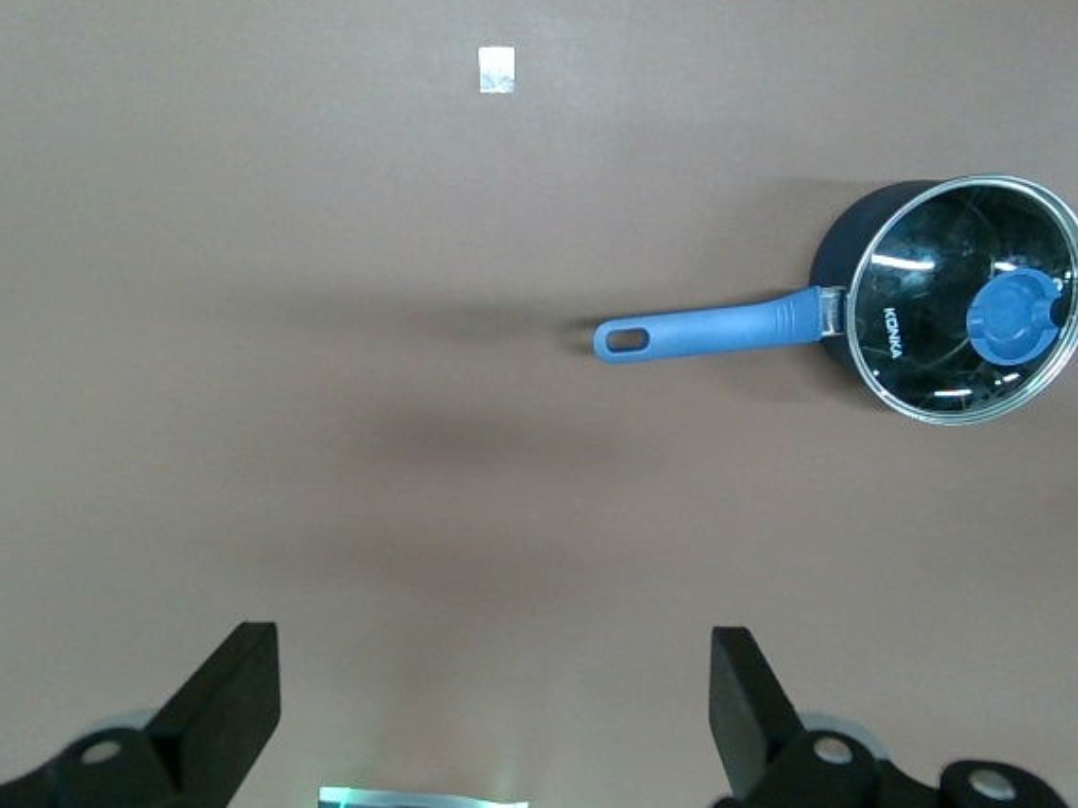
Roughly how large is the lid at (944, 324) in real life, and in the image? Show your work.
True span ≈ 16.8 cm
Endpoints: (878, 392), (1063, 206)
Apparent span = √((1063 − 878)² + (392 − 206)²) = 262 px
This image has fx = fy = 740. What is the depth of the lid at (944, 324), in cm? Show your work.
Distance = focal length × true span / apparent span = 740 × 16.8 / 262 = 47.5 cm
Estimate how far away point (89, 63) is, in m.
0.506
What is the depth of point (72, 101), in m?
0.512
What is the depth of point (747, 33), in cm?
52.1
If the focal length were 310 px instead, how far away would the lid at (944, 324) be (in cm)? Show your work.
Distance = focal length × true span / apparent span = 310 × 16.8 / 262 = 19.9 cm
